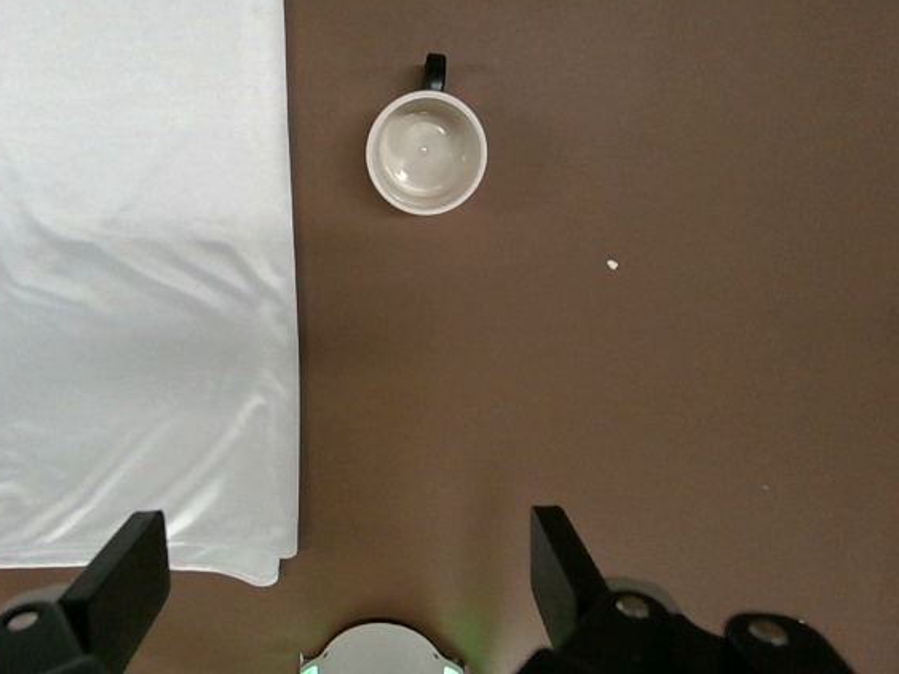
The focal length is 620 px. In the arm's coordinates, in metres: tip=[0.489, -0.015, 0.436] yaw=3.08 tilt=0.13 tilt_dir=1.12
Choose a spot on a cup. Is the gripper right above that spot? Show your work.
Cup: at (425, 142)
Where the gripper would land: (398, 249)
Offset right in the picture ≈ 0.026 m
Offset up in the picture ≈ 0.099 m
Picture right, in the arm's axes = (cos(yaw), sin(yaw)) = (cos(3.08), sin(3.08)) = (-0.998, 0.062)
Picture up, in the arm's axes = (-sin(yaw), cos(yaw)) = (-0.062, -0.998)
Move = offset right · picture right + offset up · picture up = 0.026 · (-0.998, 0.062) + 0.099 · (-0.062, -0.998) = (-0.032, -0.097) m
New position = tip + move = (0.489, -0.015) + (-0.032, -0.097) = (0.457, -0.112) m
Length of the move = √((-0.032)² + (-0.097)²) = 0.102 m
Lined up (within 0.02 m)? 0.102 ≥ 0.02, so no
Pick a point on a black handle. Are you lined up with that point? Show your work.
Black handle: at (436, 63)
Where the gripper would land: (398, 249)
Offset right in the picture ≈ 0.034 m
Offset up in the picture ≈ 0.163 m
Picture right, in the arm's axes = (cos(yaw), sin(yaw)) = (cos(3.08), sin(3.08)) = (-0.998, 0.062)
Picture up, in the arm's axes = (-sin(yaw), cos(yaw)) = (-0.062, -0.998)
Move = offset right · picture right + offset up · picture up = 0.034 · (-0.998, 0.062) + 0.163 · (-0.062, -0.998) = (-0.044, -0.161) m
New position = tip + move = (0.489, -0.015) + (-0.044, -0.161) = (0.445, -0.176) m
Length of the move = √((-0.044)² + (-0.161)²) = 0.167 m
Lined up (within 0.02 m)? 0.167 ≥ 0.02, so no
